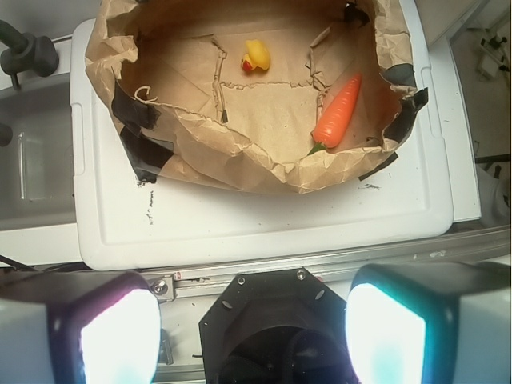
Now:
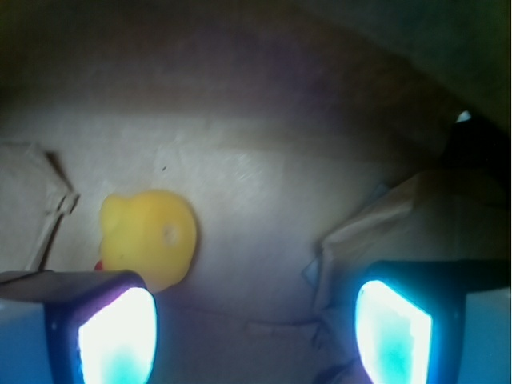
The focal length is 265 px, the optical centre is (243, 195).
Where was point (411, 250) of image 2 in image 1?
[340, 52]
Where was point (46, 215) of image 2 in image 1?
[217, 60]
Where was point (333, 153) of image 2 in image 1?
[308, 26]
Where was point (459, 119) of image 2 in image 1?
[347, 6]
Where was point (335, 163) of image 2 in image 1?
[310, 29]
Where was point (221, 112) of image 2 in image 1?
[270, 18]
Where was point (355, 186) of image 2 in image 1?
[318, 35]
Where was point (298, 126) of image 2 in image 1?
[295, 19]
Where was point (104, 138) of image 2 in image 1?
[232, 32]
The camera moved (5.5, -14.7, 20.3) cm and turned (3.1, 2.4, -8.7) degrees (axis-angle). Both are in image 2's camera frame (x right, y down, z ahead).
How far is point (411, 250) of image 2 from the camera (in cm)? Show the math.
Same point in image 1: (340, 52)
Lens distortion: too large to triangulate
Depth by eye ≈ 9.5 cm
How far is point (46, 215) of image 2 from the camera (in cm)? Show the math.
Same point in image 1: (217, 60)
Lens distortion: too large to triangulate
Depth by eye ≈ 9.5 cm
